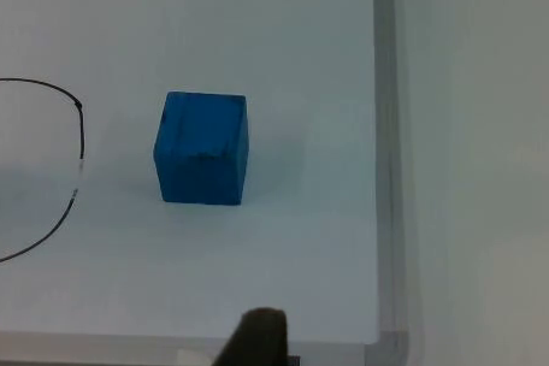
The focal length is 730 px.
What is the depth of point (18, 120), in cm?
51.1
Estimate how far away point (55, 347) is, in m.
0.406
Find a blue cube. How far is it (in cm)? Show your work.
Location: (202, 148)
Edges: (198, 203), (204, 93)
Apparent size = sqrt((204 - 198)^2 + (203 - 93)^2) = 110 px
Physical size ≈ 6.9 cm
Distance from the camera = focal length * physical size / apparent size = 730 * 6.9 / 110 = 45.8 cm
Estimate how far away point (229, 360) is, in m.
0.096
